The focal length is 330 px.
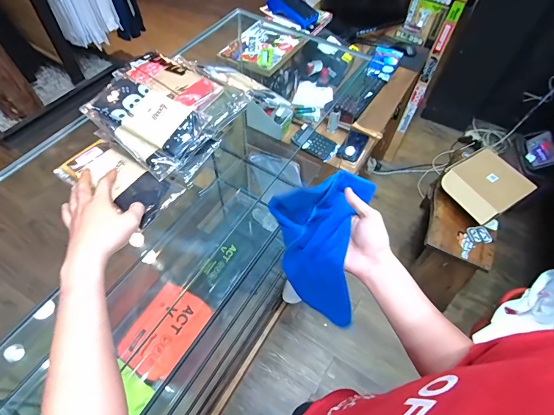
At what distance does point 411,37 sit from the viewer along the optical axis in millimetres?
1572

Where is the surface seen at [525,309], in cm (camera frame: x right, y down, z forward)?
(97.0, 39.9, 130.3)

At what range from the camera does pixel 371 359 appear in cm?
145.1

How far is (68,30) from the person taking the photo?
6.780ft

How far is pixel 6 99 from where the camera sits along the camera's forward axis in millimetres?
2003

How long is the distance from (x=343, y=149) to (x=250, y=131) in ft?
1.145

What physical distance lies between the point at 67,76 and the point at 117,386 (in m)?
2.639

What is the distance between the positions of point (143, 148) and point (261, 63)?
636 mm

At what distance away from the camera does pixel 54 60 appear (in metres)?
2.234

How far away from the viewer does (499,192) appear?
51.87 inches

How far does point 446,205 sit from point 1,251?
2.215 metres

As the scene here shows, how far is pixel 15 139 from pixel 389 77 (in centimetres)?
227.9

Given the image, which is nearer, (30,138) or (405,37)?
(405,37)

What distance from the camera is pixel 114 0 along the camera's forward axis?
7.071 feet

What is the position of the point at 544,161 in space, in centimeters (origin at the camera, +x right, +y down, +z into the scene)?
(129.5, -22.3, 161.9)

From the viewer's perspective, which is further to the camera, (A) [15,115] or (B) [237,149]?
(A) [15,115]

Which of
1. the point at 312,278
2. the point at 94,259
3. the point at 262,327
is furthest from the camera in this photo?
the point at 262,327

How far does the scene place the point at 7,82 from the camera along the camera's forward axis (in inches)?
76.84

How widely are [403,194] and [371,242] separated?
1.673 m

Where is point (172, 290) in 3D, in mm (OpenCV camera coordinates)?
(-391, 310, 1252)

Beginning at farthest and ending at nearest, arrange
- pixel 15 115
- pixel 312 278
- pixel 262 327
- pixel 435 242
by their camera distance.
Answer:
pixel 15 115 → pixel 262 327 → pixel 435 242 → pixel 312 278

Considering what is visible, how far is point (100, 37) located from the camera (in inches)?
85.68

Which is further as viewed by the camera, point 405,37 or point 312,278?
point 405,37
